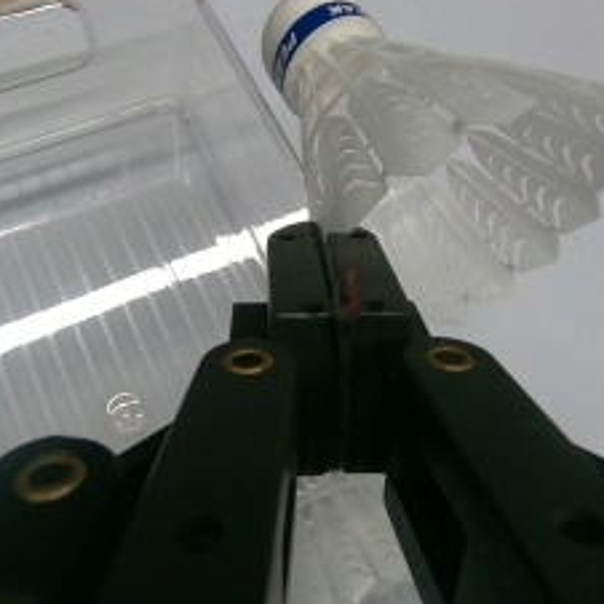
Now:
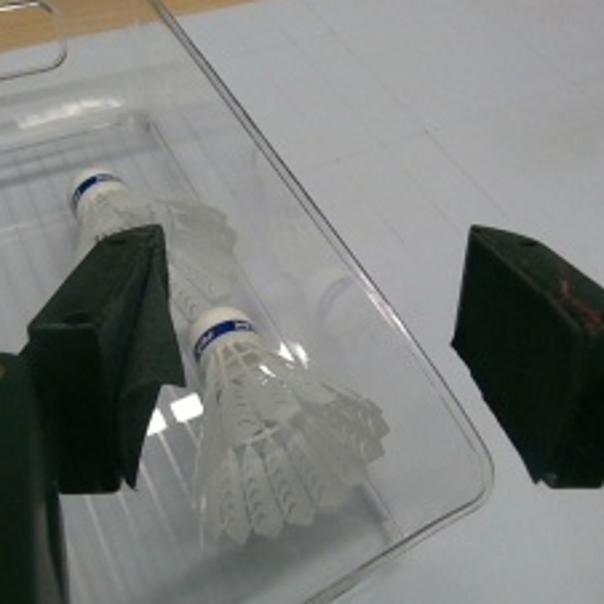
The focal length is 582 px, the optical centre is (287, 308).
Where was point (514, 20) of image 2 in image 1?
out of view
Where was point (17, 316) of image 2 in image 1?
[58, 373]
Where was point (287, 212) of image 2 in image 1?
hidden
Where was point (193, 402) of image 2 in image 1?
hidden
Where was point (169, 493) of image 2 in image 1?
hidden
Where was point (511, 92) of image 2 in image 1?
[603, 69]
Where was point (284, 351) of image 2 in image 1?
hidden
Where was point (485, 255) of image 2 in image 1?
on the gripper
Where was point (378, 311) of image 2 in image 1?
hidden
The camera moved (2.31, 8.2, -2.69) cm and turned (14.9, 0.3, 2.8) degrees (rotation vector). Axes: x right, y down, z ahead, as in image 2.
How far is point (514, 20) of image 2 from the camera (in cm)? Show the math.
Match in image 1: out of view, so can't triangulate
Depth by eye ≈ 40.4 cm
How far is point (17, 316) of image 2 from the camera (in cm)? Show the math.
Match in image 1: (58, 373)
Lens distortion: small
With the camera's turn undone = (58, 373) rotated by (-14.9, -0.3, -2.8) degrees = (46, 547)
Disparity in y = 547 - 316 = 231 px
Pixels from centre = 547 - 308 = 239 px
Depth = (focal length × move down - pixels from centre × move ahead) / disparity = (582 × 8.2 - 239 × (-2.69)) / 231 = (4772.4 - (-642.91)) / 231 = 5415.31 / 231 = 23.4 cm
